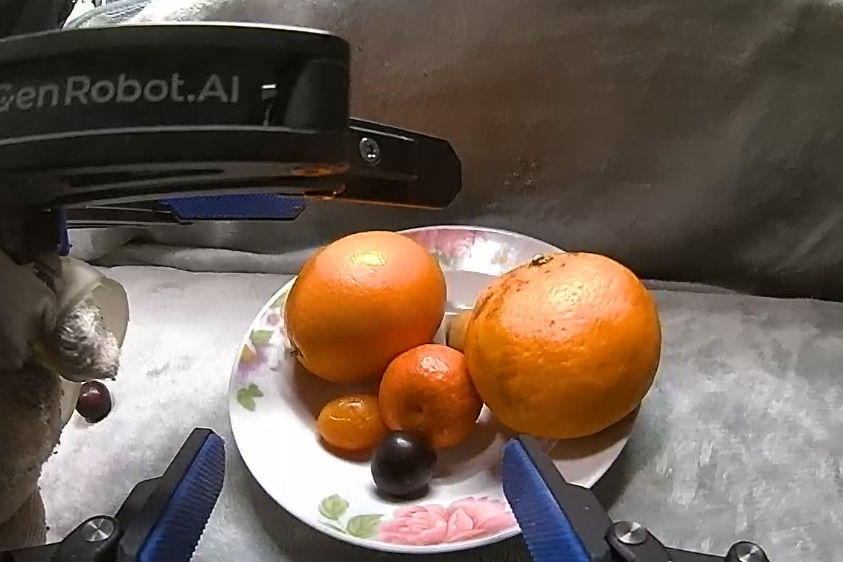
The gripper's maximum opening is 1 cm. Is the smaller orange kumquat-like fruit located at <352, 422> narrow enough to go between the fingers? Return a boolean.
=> false
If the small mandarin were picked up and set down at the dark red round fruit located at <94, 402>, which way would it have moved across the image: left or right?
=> left
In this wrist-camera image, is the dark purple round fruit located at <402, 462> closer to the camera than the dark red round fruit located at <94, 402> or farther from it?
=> closer
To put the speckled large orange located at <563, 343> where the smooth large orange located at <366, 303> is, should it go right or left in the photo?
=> left
